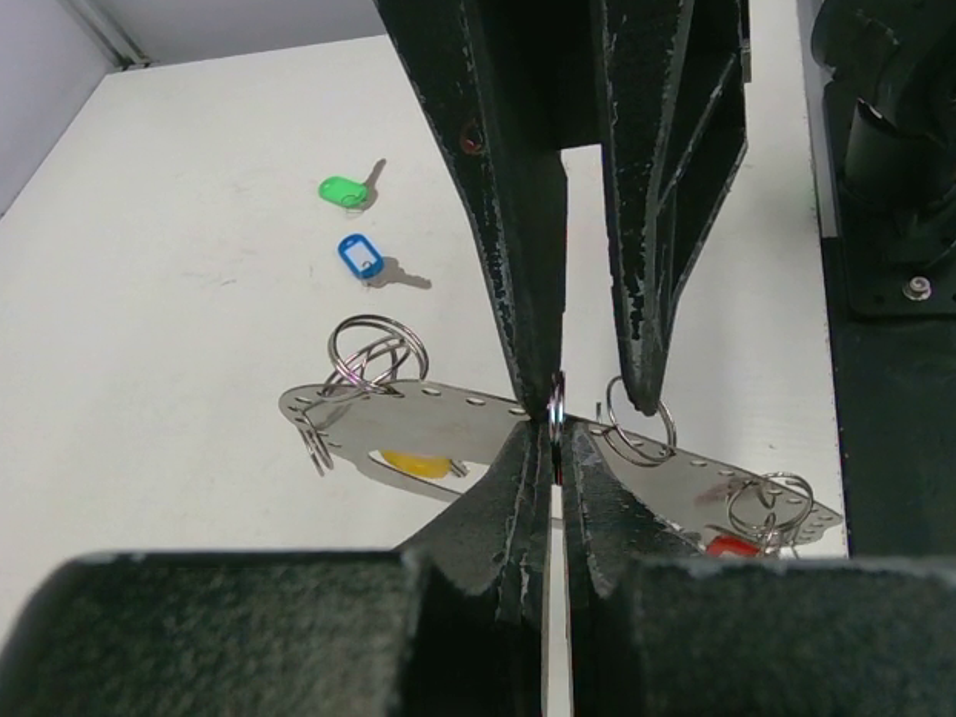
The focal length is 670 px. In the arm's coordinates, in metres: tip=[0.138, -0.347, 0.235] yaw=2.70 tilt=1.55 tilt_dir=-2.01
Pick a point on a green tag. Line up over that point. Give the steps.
Green tag: at (341, 191)
Going straight down, the gripper lands at: (667, 659)
Gap right in the picture ~ -0.216 m
Gap up in the picture ~ 0.342 m
Picture right, in the arm's axes = (cos(yaw), sin(yaw)) = (cos(2.70), sin(2.70)) = (-0.904, 0.427)
Picture up, in the arm's axes = (-sin(yaw), cos(yaw)) = (-0.427, -0.904)
Move = gap right * picture right + gap up * picture up = -0.216 * (-0.904, 0.427) + 0.342 * (-0.427, -0.904) = (0.049, -0.401) m
New position = tip + move = (0.138, -0.347) + (0.049, -0.401) = (0.187, -0.748) m
Length of the move = sqrt(0.049**2 + (-0.401)**2) = 0.404 m
Lined up before moving (within 0.02 m)? 0.404 >= 0.02, so no
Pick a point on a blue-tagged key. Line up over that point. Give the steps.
Blue-tagged key: at (358, 255)
Going straight down, the gripper lands at: (667, 659)
Gap right in the picture ~ -0.192 m
Gap up in the picture ~ 0.274 m
Picture right, in the arm's axes = (cos(yaw), sin(yaw)) = (cos(2.70), sin(2.70)) = (-0.904, 0.427)
Picture up, in the arm's axes = (-sin(yaw), cos(yaw)) = (-0.427, -0.904)
Move = gap right * picture right + gap up * picture up = -0.192 * (-0.904, 0.427) + 0.274 * (-0.427, -0.904) = (0.057, -0.330) m
New position = tip + move = (0.138, -0.347) + (0.057, -0.330) = (0.195, -0.677) m
Length of the move = sqrt(0.057**2 + (-0.330)**2) = 0.335 m
Lined up before moving (within 0.02 m)? 0.335 >= 0.02, so no
